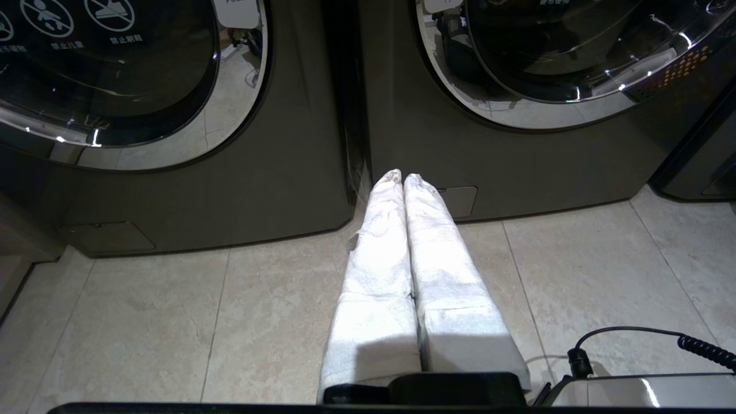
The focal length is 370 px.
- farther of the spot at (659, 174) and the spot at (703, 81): The spot at (659, 174)
